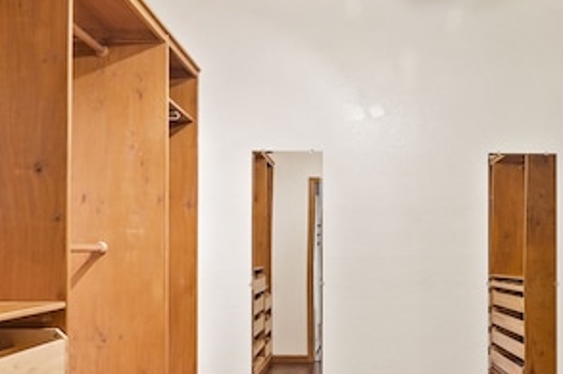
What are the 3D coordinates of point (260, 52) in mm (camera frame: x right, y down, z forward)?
(-100, -690, 3717)

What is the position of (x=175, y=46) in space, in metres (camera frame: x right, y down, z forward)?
(-0.46, -0.62, 3.26)

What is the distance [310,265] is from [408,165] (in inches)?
28.7

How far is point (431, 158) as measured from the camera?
11.8 ft

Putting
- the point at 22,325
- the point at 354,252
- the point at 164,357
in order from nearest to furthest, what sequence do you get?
the point at 22,325 → the point at 164,357 → the point at 354,252

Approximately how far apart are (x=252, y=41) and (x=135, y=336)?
1637 millimetres

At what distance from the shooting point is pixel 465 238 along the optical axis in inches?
140

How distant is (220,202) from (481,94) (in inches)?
58.0

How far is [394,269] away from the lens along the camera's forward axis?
357cm

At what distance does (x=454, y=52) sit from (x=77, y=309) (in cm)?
223

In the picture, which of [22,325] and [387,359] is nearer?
[22,325]

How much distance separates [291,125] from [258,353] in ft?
3.93

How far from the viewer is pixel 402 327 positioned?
3546 millimetres

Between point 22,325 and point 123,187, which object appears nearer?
point 22,325

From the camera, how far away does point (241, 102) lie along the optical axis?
370 centimetres

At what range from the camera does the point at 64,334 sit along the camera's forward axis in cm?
192

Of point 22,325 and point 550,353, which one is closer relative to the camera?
point 22,325

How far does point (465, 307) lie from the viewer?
3517mm

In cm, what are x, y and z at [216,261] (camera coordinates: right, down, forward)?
(-33, 39, 364)

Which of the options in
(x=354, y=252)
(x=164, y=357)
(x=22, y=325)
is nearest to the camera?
(x=22, y=325)

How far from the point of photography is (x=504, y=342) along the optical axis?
347 centimetres

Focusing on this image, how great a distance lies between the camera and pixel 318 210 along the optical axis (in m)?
3.63

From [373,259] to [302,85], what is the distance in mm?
980
